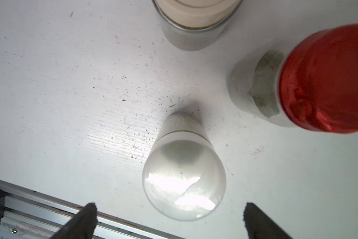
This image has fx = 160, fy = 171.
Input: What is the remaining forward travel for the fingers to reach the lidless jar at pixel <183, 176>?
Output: 24 millimeters
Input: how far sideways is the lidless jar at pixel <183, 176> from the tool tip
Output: 10 millimeters right
